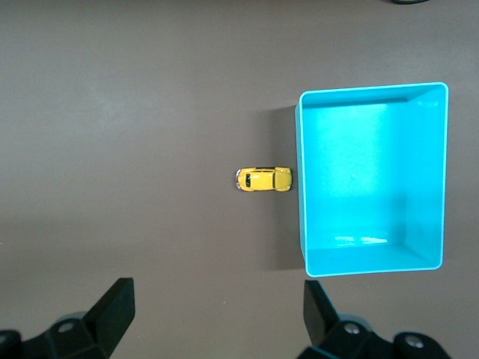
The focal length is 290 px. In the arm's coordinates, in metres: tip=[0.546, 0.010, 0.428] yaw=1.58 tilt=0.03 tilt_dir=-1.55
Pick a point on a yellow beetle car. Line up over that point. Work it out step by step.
Yellow beetle car: pixel (253, 179)
Spot straight below the gripper: (240, 186)
Gap right in the image ≈ 0.026 m
Gap up in the image ≈ 0.017 m
Image right, in the arm's axes = (cos(yaw), sin(yaw)) = (cos(1.58), sin(1.58)) = (-0.009, 1.000)
Image up, in the arm's axes = (-sin(yaw), cos(yaw)) = (-1.000, -0.009)
Move = gap right × image right + gap up × image up = 0.026 × (-0.009, 1.000) + 0.017 × (-1.000, -0.009) = (-0.017, 0.026) m
Goal = tip + move = (0.546, 0.010) + (-0.017, 0.026) = (0.529, 0.036) m
Distance to move = √((-0.017)² + 0.026²) = 0.031 m
Lined up before the move (within 0.02 m)? 0.031 ≥ 0.02, so no
